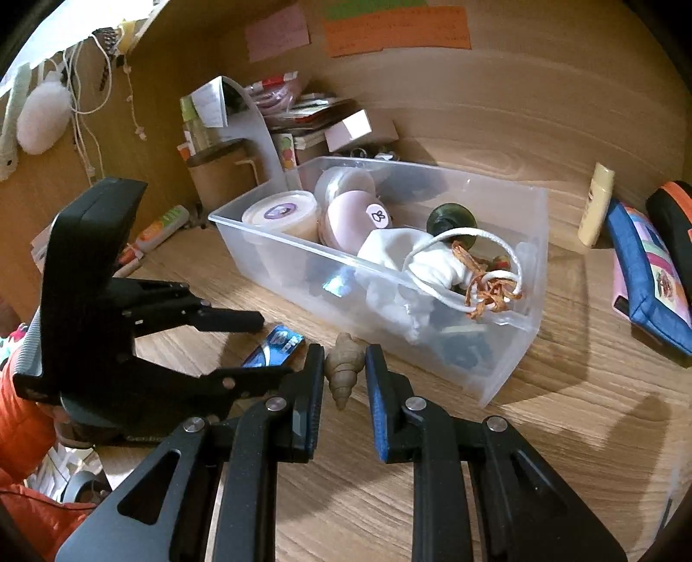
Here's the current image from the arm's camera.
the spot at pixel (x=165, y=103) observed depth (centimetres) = 32
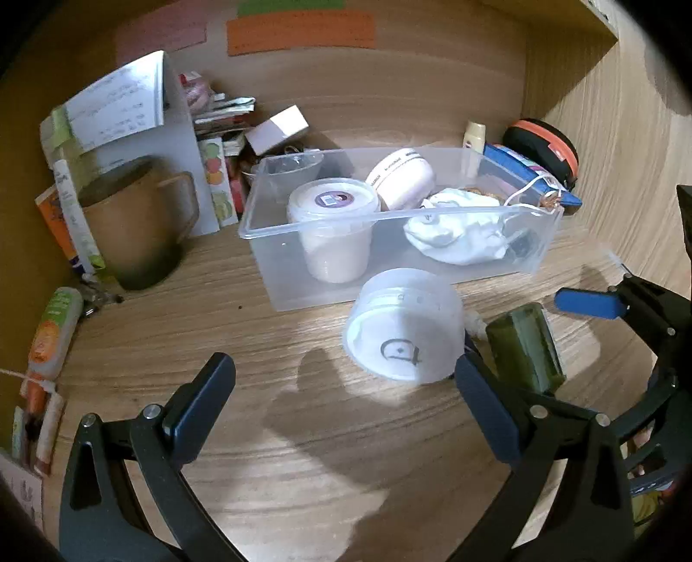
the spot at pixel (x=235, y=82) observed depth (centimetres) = 26
